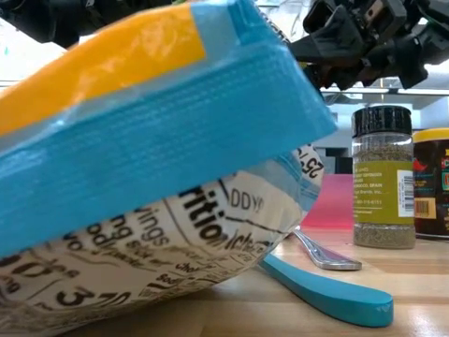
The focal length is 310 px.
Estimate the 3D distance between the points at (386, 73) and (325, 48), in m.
0.115
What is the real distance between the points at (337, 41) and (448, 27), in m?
0.153
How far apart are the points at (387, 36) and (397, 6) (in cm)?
2.6
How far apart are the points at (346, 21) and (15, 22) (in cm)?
37.6
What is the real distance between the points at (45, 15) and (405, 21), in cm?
40.1
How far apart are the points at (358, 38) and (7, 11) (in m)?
0.390
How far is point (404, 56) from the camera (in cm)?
37.5
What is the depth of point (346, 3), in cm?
34.8
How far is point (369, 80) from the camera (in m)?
0.386
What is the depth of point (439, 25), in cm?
36.6
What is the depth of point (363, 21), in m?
0.306
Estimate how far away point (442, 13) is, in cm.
35.9
